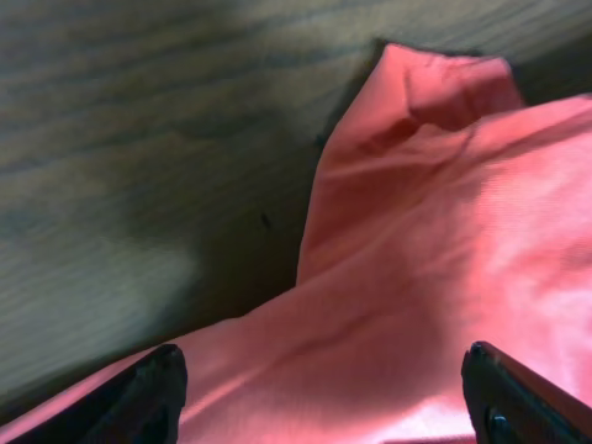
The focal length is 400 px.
the surface at [370, 342] ↔ the surface at [523, 419] distance:
8.5 cm
the surface at [215, 405] ↔ the surface at [551, 196] distance:
15.4 cm
the surface at [345, 80] ↔ the surface at [526, 268] distance:
10.6 cm
nearest to cam (the surface at [523, 419]|the surface at [215, 405]):
the surface at [523, 419]
the surface at [345, 80] z distance from camera:
16.2 cm
viewer distance to the surface at [551, 196]:
15.3 cm
distance camera to the surface at [370, 342]:
15.0 cm
